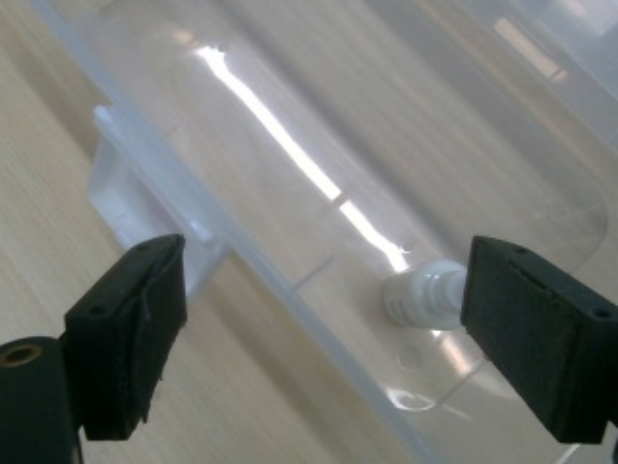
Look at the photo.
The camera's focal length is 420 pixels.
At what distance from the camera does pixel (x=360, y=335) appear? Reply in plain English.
Maybe 22.8 cm.
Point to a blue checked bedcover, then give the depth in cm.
I don't see any blue checked bedcover in this image.
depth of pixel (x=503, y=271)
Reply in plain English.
Approximately 9.0 cm.
